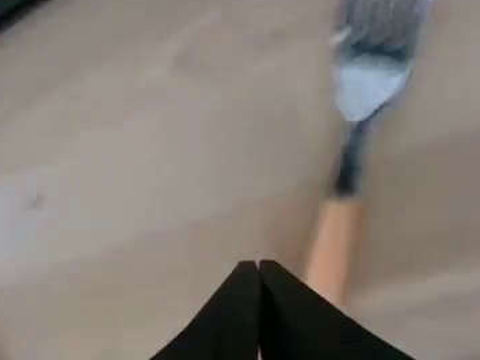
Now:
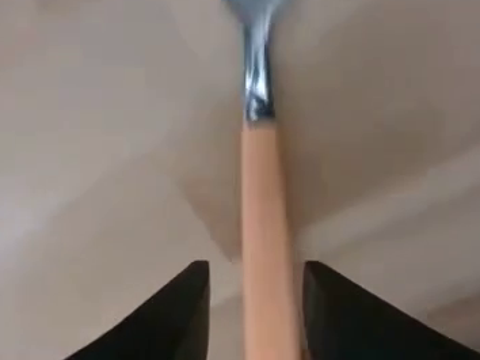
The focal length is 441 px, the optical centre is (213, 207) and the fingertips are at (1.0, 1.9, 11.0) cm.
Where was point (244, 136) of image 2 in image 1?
[325, 210]
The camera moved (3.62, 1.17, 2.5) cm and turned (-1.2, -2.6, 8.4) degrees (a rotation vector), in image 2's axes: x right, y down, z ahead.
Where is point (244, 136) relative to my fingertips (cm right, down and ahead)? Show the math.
Same point in image 1: (325, 210)
Lens distortion: small
Without the rotation = (325, 210) rotated by (1.2, 2.6, -8.4) degrees = (345, 183)
Parallax in x = 345 - 244 = 101 px
Pixels from centre = 345 - 213 = 132 px
Depth = (focal length * move right - pixels from centre * move ahead) / parallax = (441 * 3.62 - 132 * 2.5) / 101 = (1596.42 - 330) / 101 = 1266.42 / 101 = 12.5 cm
Right of the camera = (x - centre x) * depth / focal length = (244 - 213) * 12.5 / 441 = 0.9 cm
Down from the camera = (y - centre y) * depth / focal length = (136 - 207) * 12.5 / 441 = -2.0 cm
From the fingertips = (right, down, depth) - fingertips = (0.9, -2.0, 12.5) - (1.0, 1.9, 11.0) = (-0.1, -3.9, 1.5) cm
Between the fingers? no
